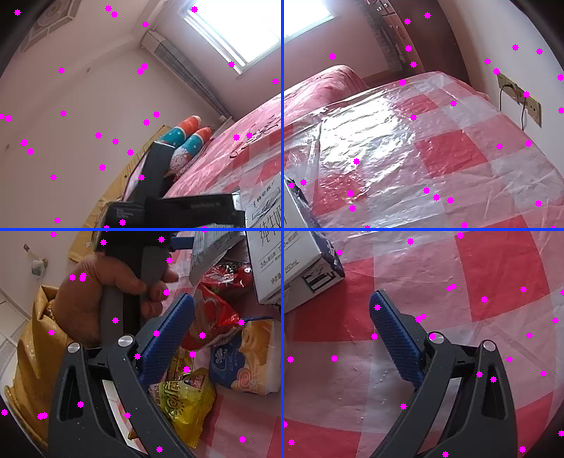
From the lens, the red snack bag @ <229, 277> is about 18.1 cm away.
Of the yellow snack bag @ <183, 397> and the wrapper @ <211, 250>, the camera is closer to the yellow snack bag.
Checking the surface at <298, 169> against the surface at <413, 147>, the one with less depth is the surface at <413, 147>.
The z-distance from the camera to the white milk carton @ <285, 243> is 14.6 cm.
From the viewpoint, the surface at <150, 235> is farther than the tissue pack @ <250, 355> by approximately 3.7 cm.
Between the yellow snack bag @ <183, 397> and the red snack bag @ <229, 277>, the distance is 11.6 cm.
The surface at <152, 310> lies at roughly 15.8 cm from the camera.
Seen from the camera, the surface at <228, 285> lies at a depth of 17.2 cm.
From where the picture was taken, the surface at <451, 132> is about 14.2 cm away.
